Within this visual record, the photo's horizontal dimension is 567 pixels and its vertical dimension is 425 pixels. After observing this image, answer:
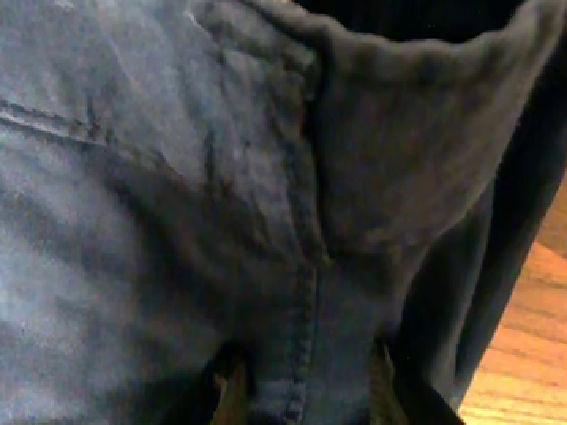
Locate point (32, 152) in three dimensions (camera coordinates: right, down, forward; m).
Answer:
(-0.047, -0.011, 0.098)

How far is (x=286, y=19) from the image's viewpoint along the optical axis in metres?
0.085

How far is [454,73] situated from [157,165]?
0.057 m

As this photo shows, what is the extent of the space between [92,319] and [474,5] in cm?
9.7

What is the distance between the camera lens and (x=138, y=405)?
10.8 centimetres

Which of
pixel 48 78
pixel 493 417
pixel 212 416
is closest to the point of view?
pixel 212 416

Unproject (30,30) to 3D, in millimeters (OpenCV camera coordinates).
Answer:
(-46, -33, 94)

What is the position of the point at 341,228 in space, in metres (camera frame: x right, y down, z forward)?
(0.011, 0.003, 0.098)

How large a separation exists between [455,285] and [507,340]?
1.08 inches

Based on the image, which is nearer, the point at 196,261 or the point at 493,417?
the point at 196,261

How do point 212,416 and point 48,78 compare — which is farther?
point 48,78

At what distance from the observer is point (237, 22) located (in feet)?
0.285

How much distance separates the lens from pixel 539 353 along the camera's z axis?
0.121m

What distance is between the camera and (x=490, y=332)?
0.373ft

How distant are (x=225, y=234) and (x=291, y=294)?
18 mm

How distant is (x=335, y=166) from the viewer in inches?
3.71

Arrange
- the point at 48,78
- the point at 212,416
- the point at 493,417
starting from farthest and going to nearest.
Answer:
the point at 493,417
the point at 48,78
the point at 212,416

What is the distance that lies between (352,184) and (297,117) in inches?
0.64

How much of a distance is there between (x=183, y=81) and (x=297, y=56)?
0.021 m

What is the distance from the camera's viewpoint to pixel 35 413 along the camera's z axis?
0.349 feet

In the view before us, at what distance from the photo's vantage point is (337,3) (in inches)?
3.74

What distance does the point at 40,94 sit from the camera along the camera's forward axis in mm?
97
